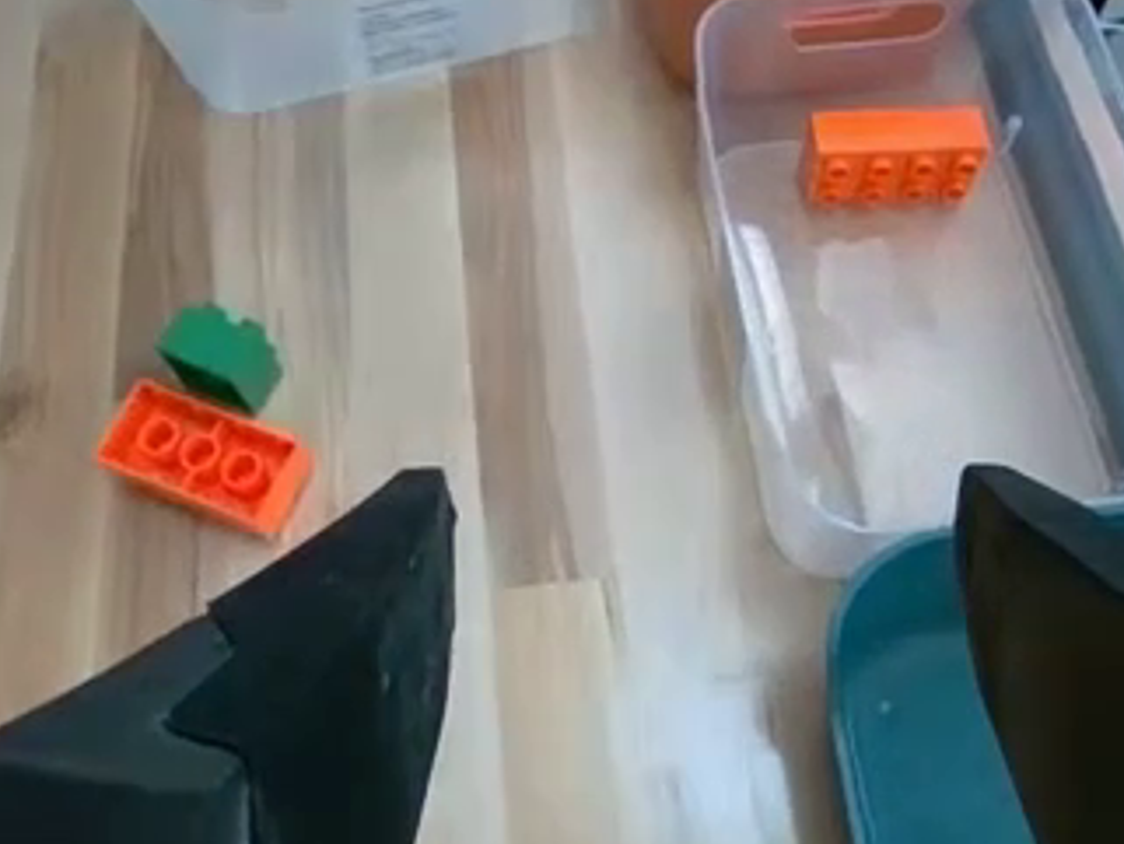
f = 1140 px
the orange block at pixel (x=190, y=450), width 33 millimetres, roughly.
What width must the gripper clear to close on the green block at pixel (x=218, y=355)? Looks like 41 millimetres.
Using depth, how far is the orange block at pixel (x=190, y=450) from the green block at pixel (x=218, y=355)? About 34 millimetres apart.
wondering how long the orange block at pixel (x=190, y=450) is 71 millimetres.
